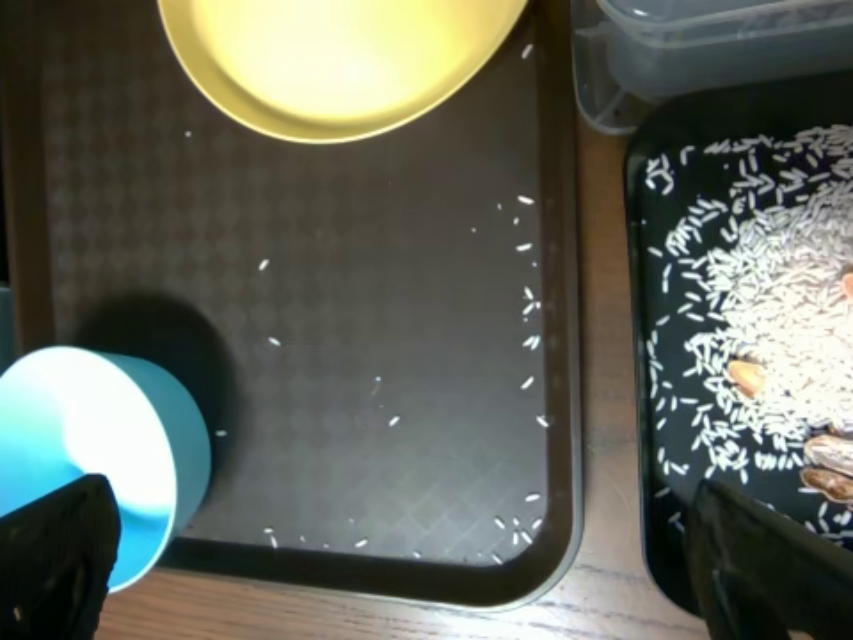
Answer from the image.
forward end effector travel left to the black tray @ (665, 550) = 4 in
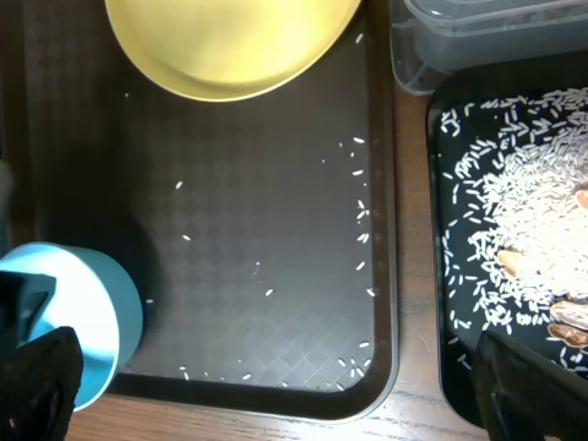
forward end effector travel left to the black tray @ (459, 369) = 4 in
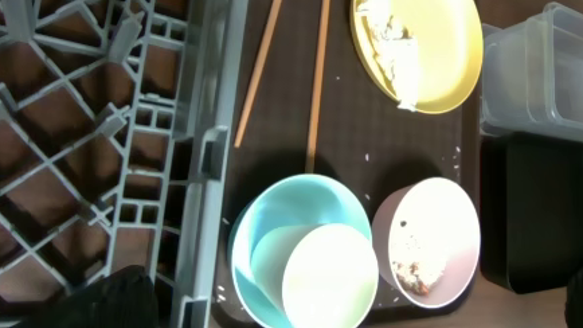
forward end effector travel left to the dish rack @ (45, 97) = 8 in
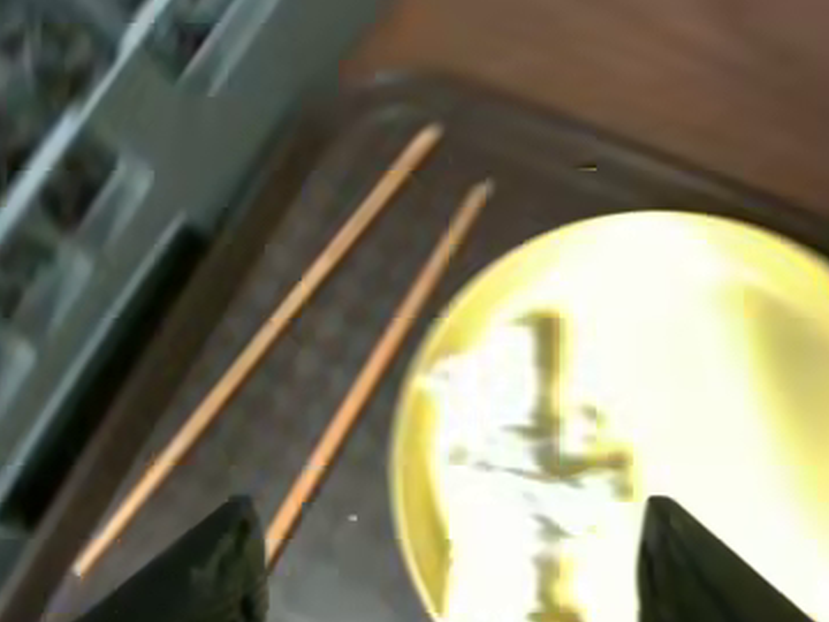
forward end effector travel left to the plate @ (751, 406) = 6 in
